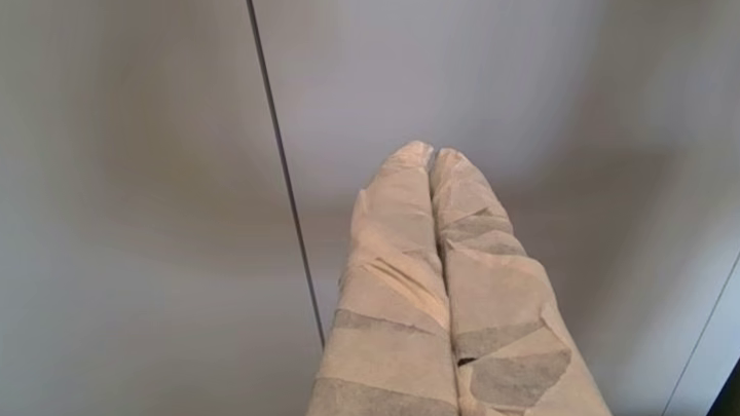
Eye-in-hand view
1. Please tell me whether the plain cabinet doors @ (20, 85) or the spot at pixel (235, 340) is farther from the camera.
the spot at pixel (235, 340)
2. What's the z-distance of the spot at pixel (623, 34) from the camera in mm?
502mm
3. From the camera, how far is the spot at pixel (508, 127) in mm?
559mm
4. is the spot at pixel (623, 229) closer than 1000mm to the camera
yes
